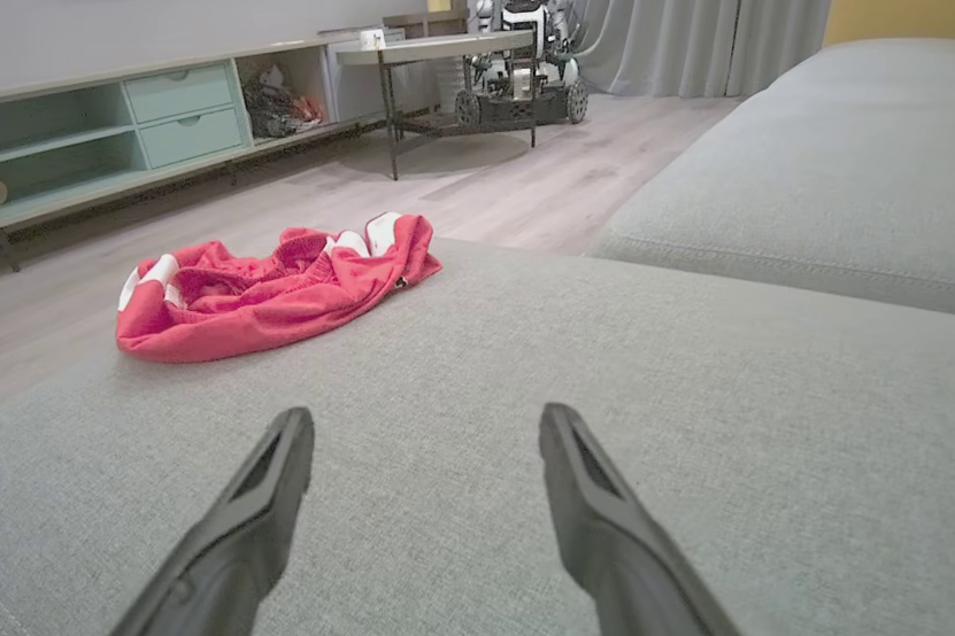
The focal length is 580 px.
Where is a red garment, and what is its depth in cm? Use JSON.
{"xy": [326, 280], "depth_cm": 45.5}
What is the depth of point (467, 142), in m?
2.781
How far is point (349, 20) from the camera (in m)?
2.989
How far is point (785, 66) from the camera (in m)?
3.134
